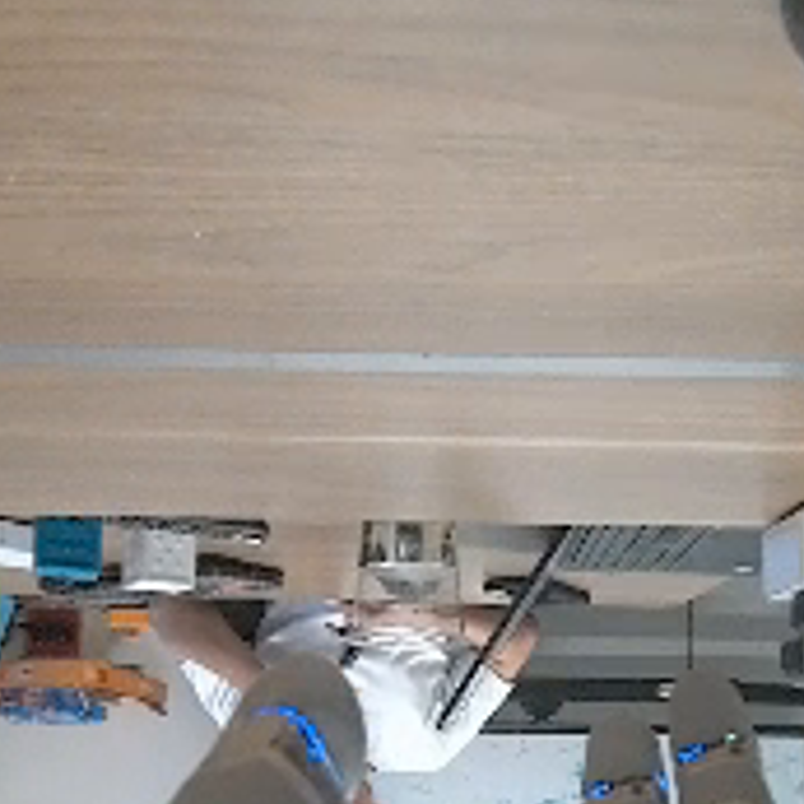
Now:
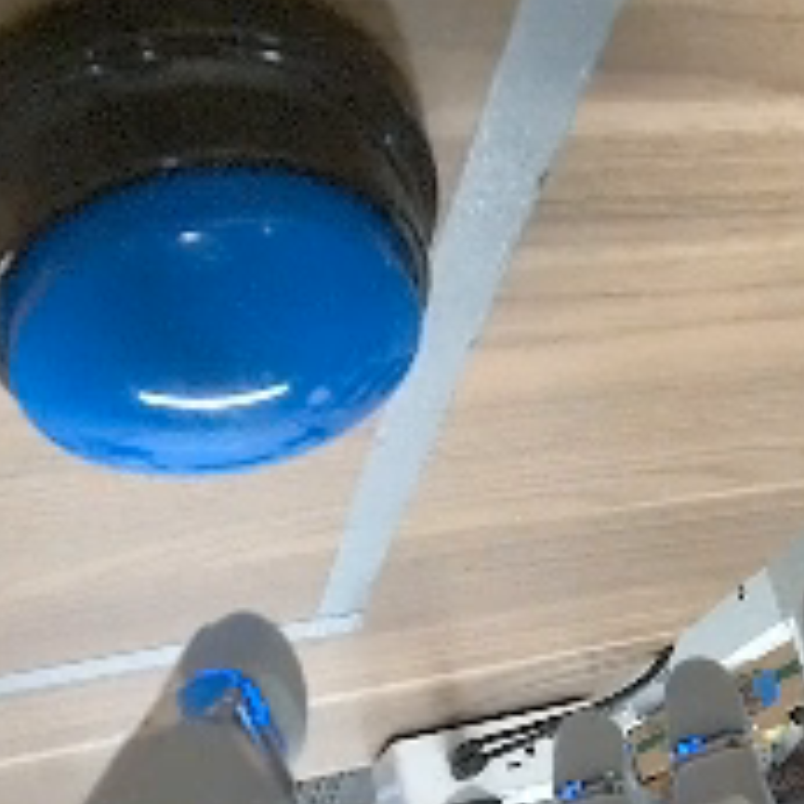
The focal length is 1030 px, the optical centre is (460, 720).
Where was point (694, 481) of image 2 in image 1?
out of view
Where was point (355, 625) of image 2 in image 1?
out of view
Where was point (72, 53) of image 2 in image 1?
out of view
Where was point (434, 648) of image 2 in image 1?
out of view
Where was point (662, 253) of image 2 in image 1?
out of view
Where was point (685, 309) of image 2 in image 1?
out of view
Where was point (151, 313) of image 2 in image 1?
out of view
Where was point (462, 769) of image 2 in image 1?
out of view
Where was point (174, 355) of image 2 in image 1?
out of view
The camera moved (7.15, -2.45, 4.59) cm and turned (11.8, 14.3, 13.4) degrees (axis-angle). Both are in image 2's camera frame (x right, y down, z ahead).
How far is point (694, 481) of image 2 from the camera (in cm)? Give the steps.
Same point in image 1: out of view, so can't triangulate
Depth by eye ≈ 37.9 cm
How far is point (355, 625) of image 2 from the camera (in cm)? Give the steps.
Same point in image 1: out of view, so can't triangulate
Depth by eye ≈ 42.2 cm
